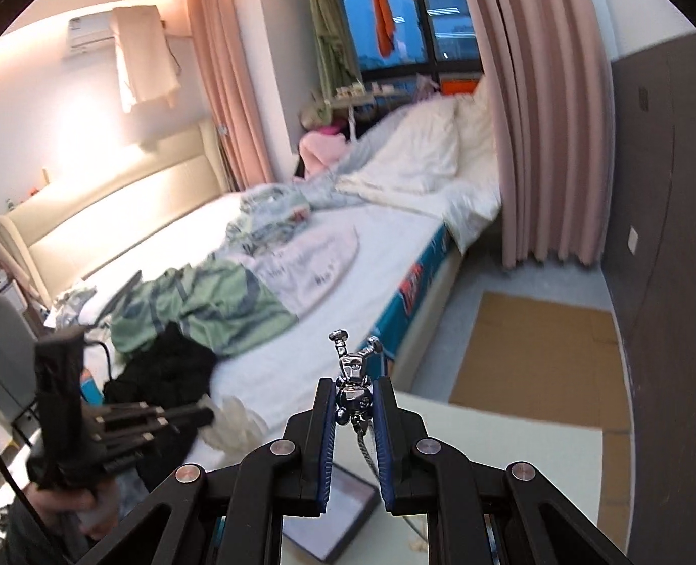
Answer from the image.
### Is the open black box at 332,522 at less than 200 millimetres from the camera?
No

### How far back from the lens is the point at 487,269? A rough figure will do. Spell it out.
One thousand five hundred sixty-nine millimetres

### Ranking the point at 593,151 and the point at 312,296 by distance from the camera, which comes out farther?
The point at 593,151

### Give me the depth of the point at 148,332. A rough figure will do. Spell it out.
Six hundred forty-nine millimetres

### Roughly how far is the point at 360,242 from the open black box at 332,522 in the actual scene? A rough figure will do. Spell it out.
Eight hundred fifty-nine millimetres

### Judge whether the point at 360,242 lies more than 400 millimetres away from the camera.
Yes

